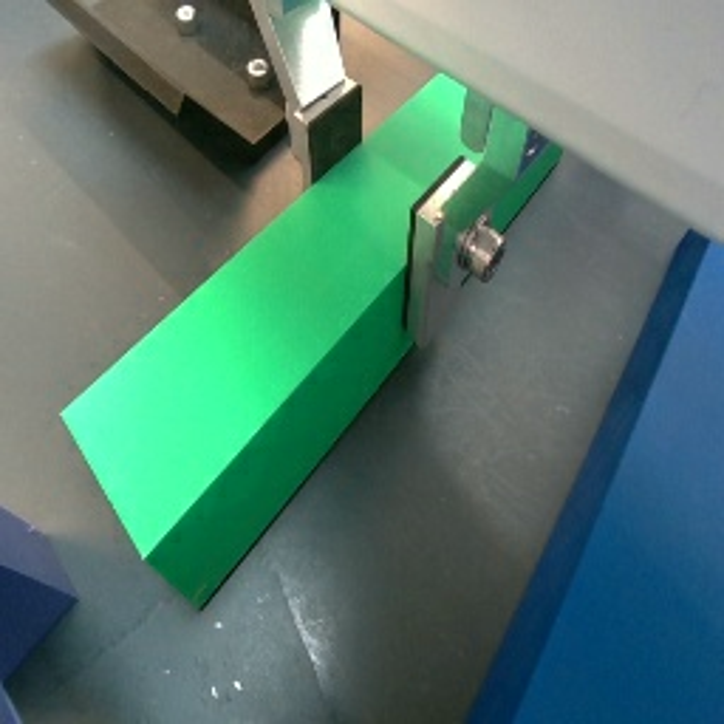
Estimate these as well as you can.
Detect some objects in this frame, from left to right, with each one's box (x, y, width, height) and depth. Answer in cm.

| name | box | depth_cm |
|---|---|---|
| dark blue block | [0, 509, 76, 173] | 10.4 |
| dark blue block | [472, 235, 252, 489] | 9.0 |

